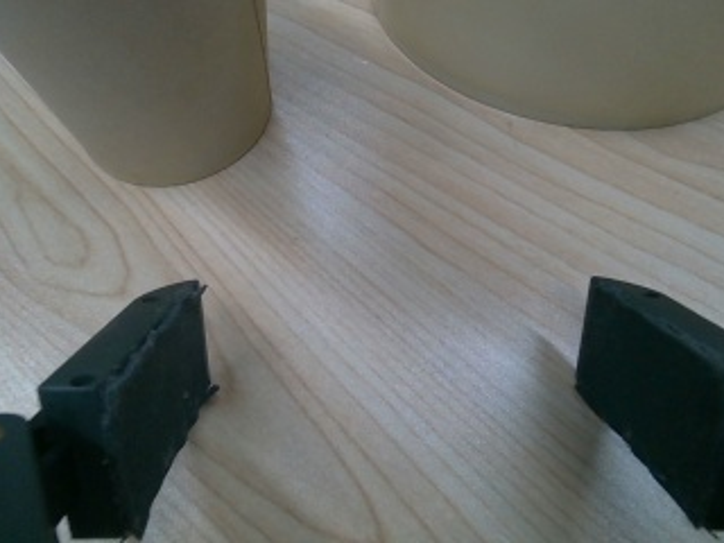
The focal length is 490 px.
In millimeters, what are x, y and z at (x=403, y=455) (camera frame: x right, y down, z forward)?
(8, 35, 94)

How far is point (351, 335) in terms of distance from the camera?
0.346ft

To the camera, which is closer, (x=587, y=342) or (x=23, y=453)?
(x=23, y=453)

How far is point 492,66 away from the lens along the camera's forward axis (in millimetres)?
130

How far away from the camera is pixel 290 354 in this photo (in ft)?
0.339

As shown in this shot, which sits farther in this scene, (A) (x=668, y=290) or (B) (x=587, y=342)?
(A) (x=668, y=290)

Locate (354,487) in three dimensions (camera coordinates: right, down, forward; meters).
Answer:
(-0.001, 0.040, 0.091)

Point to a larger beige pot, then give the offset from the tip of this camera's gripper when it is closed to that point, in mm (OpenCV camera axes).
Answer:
(598, 57), offset (50, -60, 5)

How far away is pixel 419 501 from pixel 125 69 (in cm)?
9.8

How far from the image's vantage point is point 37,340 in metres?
0.103

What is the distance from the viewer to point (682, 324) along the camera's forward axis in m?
0.071

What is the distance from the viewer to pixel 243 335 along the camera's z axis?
10.5 cm

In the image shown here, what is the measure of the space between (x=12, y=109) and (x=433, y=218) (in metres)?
0.122

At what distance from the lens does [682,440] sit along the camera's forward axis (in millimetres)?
67

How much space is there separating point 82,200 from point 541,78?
4.75 inches

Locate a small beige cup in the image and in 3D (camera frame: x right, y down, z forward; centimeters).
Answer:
[134, 78], at (-4.4, -3.8, 9.4)

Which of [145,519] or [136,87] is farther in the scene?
[136,87]

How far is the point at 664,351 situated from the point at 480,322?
1.62 inches

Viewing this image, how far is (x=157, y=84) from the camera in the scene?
3.82 inches
